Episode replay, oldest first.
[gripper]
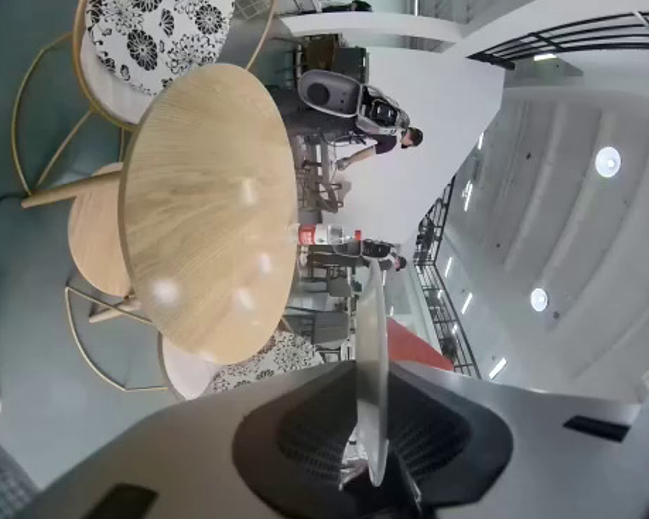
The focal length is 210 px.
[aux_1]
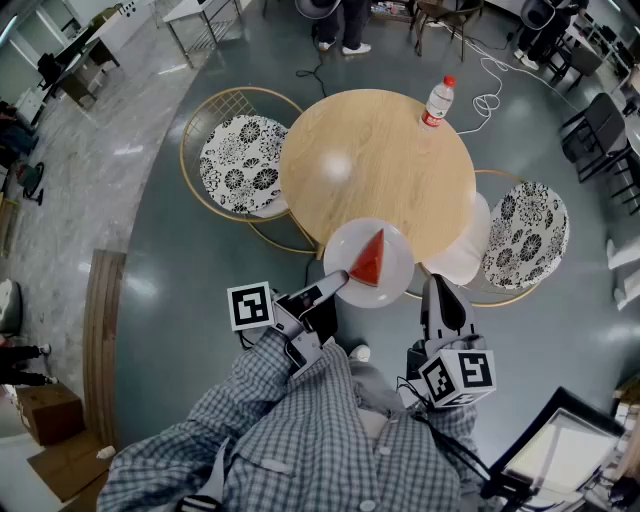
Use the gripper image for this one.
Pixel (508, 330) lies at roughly 4.33m from the camera.
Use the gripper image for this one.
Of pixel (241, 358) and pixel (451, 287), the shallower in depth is pixel (241, 358).
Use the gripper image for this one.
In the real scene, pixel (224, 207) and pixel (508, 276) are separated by 6.76m, point to point.
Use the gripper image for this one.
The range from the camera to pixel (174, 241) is 0.23m.
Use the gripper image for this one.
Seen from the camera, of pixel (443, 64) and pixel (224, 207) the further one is pixel (443, 64).
